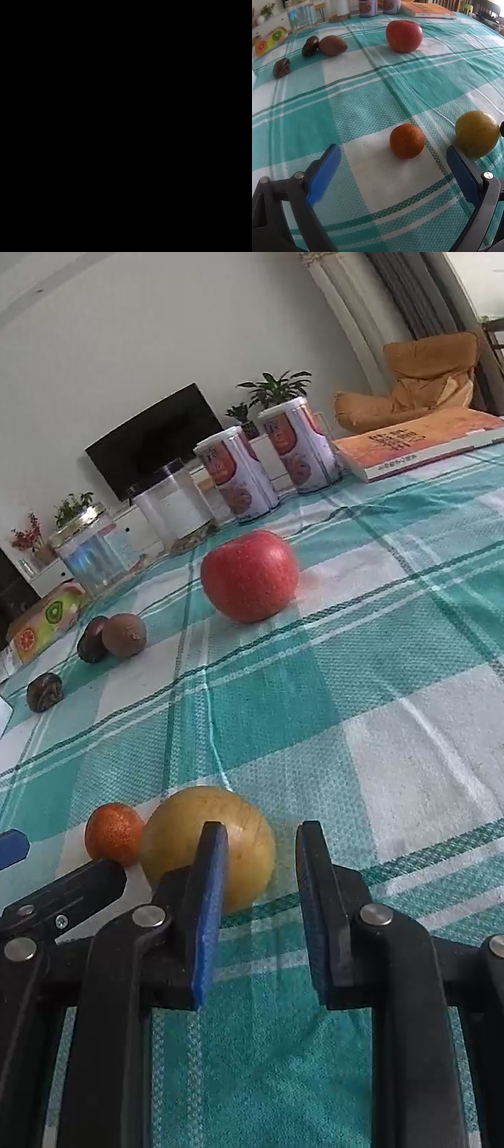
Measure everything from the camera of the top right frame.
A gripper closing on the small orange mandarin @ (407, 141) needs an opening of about 0.033 m.
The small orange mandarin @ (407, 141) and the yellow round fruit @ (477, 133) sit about 0.064 m from each other.
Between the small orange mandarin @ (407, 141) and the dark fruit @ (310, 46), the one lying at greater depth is the dark fruit.
